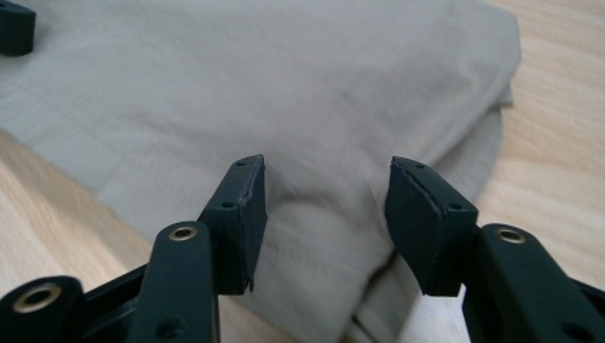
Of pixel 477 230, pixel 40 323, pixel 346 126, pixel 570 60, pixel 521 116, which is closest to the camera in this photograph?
pixel 40 323

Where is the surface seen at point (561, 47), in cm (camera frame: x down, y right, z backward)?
(-7.9, 16.6, -19.7)

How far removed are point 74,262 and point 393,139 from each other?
13.4 cm

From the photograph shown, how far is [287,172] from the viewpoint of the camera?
112 mm

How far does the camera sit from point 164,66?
0.504ft

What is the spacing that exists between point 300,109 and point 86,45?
0.131 metres

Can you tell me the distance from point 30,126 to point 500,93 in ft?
0.722

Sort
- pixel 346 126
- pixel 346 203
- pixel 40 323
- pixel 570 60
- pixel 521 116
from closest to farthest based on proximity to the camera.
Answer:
pixel 40 323
pixel 346 203
pixel 346 126
pixel 521 116
pixel 570 60

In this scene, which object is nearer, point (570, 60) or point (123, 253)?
point (123, 253)

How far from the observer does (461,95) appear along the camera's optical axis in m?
0.145

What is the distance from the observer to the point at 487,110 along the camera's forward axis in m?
0.146

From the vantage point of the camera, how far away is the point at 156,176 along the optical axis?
0.385ft

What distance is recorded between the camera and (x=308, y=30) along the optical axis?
0.515ft

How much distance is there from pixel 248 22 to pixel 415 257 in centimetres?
14.0

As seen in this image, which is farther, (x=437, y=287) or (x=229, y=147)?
(x=229, y=147)

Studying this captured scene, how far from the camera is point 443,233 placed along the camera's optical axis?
0.071 m

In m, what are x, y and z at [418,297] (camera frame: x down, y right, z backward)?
(0.039, 0.036, -0.094)

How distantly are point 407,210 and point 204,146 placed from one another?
0.080 meters

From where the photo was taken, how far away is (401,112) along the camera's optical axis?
13.3 cm

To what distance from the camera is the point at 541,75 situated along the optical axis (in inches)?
7.15

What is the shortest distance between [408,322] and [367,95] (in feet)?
0.291

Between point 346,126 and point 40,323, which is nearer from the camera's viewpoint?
point 40,323

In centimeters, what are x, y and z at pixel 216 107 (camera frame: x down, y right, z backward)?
(-2.7, -3.7, -13.4)
